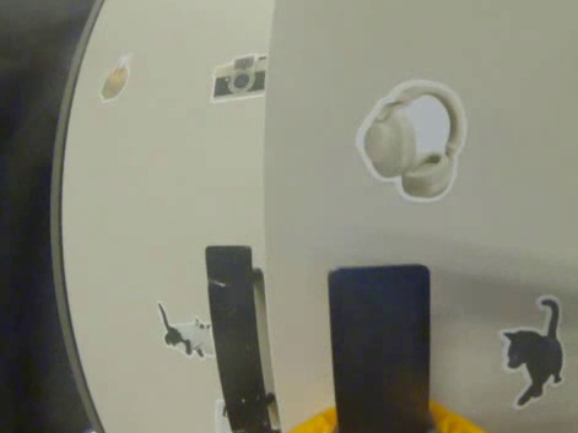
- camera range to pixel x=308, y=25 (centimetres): 15
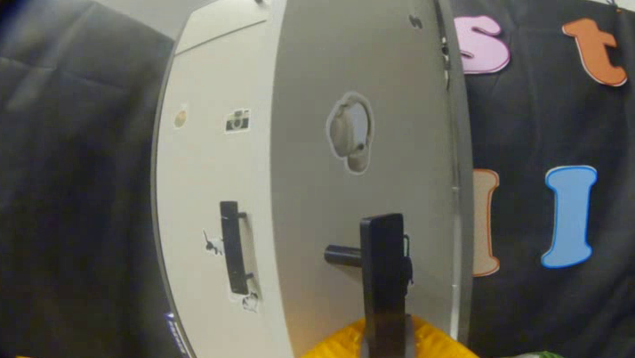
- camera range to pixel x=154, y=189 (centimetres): 23
